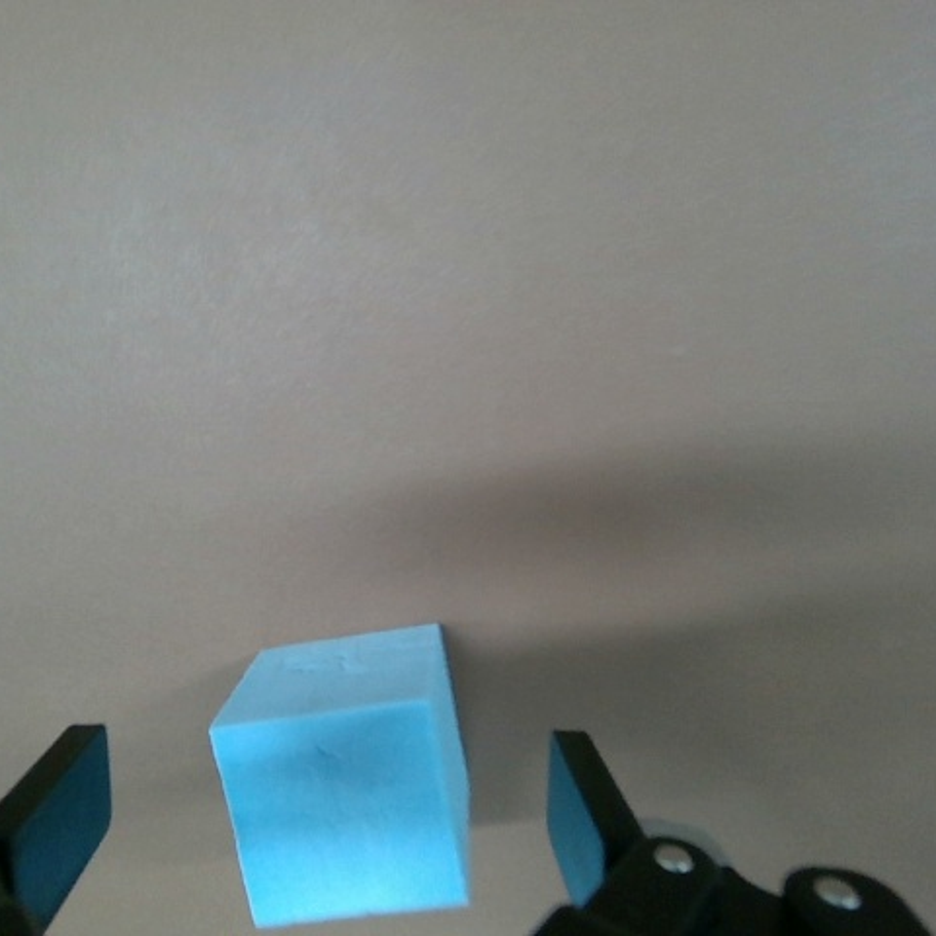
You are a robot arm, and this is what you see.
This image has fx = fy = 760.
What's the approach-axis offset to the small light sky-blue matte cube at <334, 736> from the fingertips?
0.7 inches from the fingertips.
